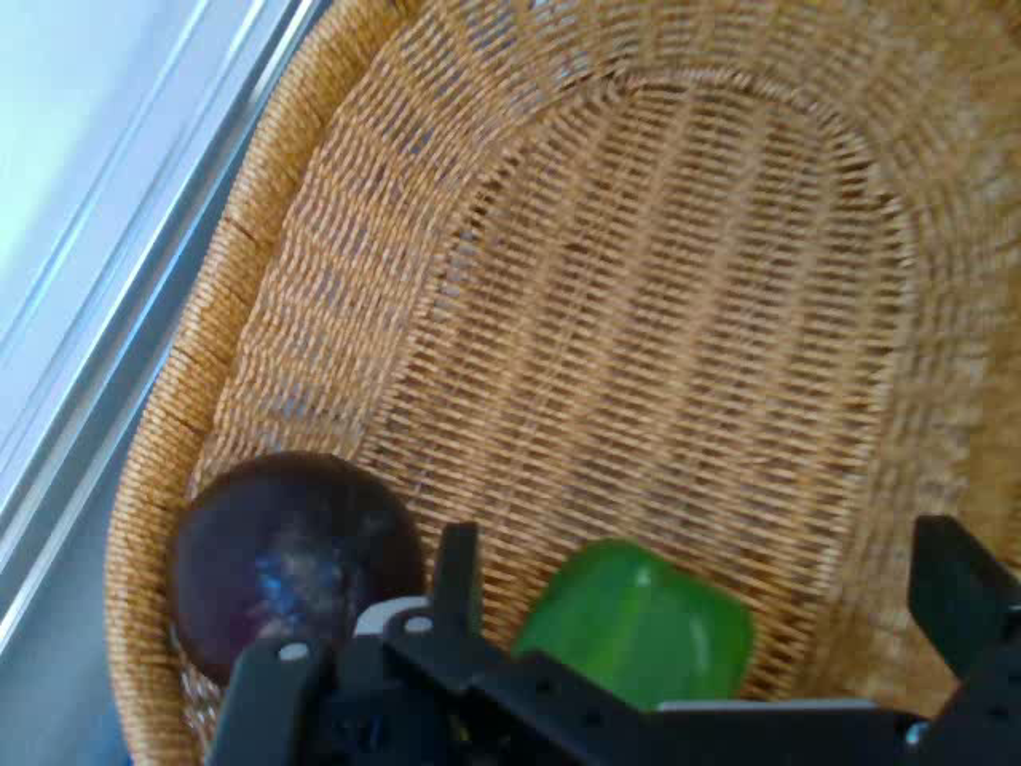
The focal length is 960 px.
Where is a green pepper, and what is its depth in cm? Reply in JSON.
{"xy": [638, 624], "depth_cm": 26.3}
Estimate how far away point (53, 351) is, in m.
0.418
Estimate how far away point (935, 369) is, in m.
0.310
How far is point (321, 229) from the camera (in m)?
0.350
